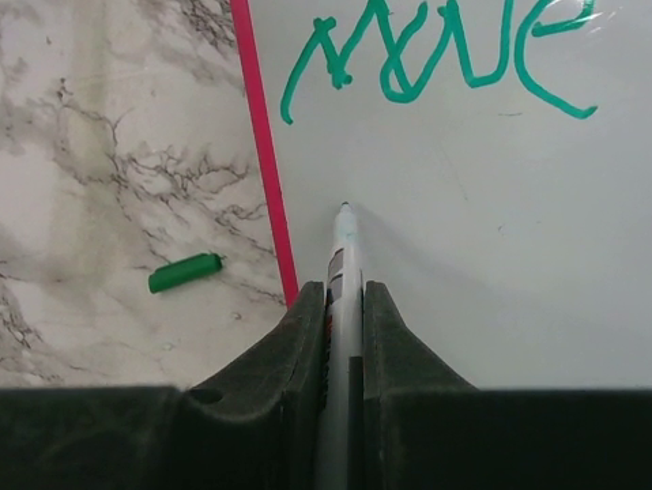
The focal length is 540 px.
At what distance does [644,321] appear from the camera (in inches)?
7.77

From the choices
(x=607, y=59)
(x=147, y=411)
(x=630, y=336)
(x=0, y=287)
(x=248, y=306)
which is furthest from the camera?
(x=0, y=287)

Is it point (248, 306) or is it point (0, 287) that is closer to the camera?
point (248, 306)

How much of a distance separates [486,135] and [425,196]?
3.0 centimetres

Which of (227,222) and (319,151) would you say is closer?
(319,151)

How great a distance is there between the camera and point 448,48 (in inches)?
6.64

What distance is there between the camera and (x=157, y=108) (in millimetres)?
348

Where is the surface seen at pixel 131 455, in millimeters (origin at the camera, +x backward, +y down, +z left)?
(-37, 14, 13)

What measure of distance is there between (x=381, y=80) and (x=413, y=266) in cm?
6.7

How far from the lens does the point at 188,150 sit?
1.111ft

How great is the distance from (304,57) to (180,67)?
20.3cm

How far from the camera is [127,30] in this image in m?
0.363

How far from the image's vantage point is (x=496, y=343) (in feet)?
0.671

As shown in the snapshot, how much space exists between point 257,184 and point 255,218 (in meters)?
0.021

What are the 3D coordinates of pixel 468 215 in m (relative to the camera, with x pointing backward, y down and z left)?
(-0.188, -0.011, -0.051)

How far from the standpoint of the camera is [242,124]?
336mm

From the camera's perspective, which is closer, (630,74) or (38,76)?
(630,74)

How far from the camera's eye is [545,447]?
3.5 cm

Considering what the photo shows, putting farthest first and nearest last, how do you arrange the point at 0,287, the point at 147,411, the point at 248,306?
1. the point at 0,287
2. the point at 248,306
3. the point at 147,411

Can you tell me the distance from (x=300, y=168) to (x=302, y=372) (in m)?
0.112

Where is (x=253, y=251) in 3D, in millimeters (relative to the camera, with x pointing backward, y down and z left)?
(-319, 3, 42)

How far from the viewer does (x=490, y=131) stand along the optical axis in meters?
0.177
